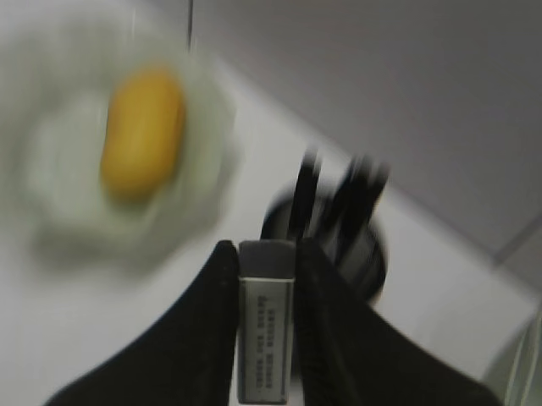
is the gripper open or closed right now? it's closed around something.
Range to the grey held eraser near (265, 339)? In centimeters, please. Around 10.5 centimeters.
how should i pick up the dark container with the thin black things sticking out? grip it gently around the sides and keep it upright so nothing falls out.
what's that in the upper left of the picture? it's a pale, bowl-like container with a yellow-orange rounded thing in it.
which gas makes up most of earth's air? nitrogen
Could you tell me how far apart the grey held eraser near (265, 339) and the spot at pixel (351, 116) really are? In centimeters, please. Around 31.1 centimeters.
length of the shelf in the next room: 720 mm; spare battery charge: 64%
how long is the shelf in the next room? the shelf is 720 mm long.
